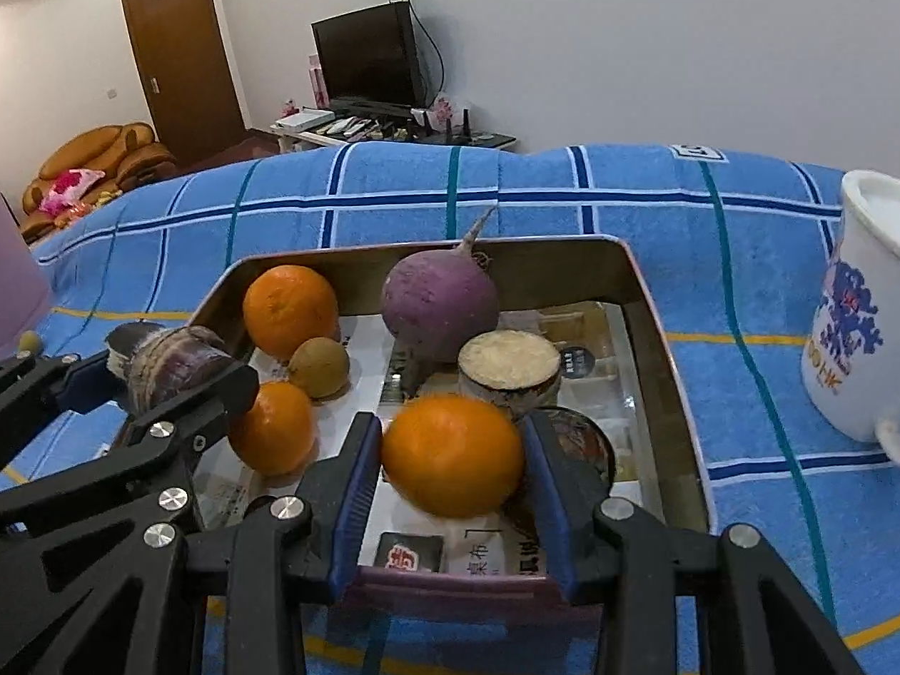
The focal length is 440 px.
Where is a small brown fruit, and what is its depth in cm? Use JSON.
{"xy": [320, 367], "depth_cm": 18.4}
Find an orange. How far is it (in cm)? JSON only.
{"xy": [454, 456], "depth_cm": 9.7}
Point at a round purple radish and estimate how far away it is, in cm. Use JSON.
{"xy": [441, 306], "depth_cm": 17.2}
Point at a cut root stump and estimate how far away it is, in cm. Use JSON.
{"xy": [509, 370], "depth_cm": 14.8}
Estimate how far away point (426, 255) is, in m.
0.187
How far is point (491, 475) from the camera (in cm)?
9.7
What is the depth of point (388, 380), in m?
0.198
